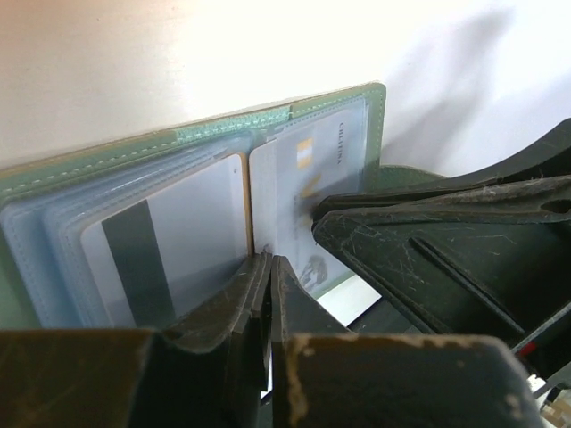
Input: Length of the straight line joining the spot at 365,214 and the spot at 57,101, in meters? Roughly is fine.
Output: About 0.10 meters.
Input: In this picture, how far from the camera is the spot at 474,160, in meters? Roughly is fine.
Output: Depth: 0.28 meters.
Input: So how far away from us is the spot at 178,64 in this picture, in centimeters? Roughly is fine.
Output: Somewhere near 11 centimeters.
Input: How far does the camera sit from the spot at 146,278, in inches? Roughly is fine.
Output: The depth is 5 inches.
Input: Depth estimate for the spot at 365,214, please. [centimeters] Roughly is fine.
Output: Looks like 14 centimeters.
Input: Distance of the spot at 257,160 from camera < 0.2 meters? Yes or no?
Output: Yes.
